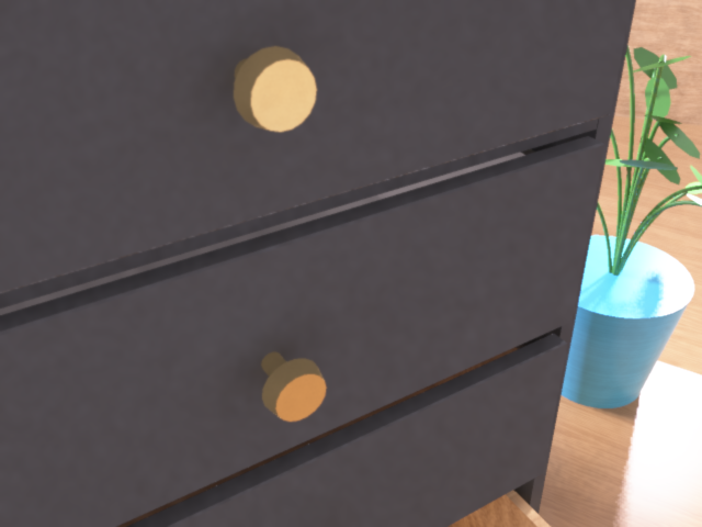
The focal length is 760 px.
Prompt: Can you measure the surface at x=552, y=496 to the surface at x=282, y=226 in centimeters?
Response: 36 cm

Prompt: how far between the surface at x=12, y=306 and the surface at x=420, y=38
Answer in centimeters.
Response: 32 cm

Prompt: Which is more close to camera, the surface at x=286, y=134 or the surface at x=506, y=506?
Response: the surface at x=286, y=134

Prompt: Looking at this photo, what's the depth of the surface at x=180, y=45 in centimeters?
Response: 25 cm

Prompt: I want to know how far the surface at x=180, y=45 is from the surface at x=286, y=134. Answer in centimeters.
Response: 5 cm

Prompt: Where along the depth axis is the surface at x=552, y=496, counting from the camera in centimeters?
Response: 69 cm

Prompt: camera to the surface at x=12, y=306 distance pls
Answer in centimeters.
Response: 47 cm

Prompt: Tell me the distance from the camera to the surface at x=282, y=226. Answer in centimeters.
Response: 55 cm

